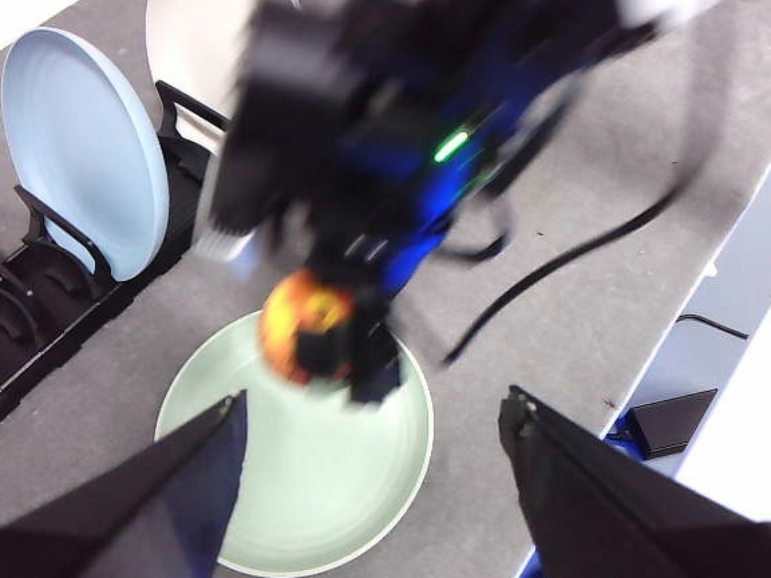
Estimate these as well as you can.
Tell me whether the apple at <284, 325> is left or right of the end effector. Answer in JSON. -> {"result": "left"}
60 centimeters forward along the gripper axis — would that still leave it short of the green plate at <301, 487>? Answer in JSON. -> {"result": false}
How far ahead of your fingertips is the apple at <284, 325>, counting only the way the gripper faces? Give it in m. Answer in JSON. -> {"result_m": 0.160}
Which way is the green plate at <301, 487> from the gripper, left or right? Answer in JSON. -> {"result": "left"}
